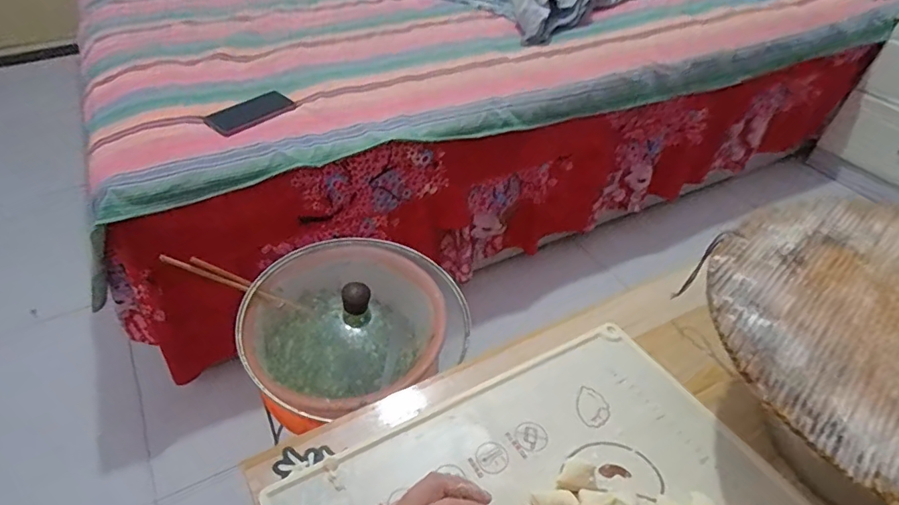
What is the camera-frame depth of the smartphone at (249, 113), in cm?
93.4
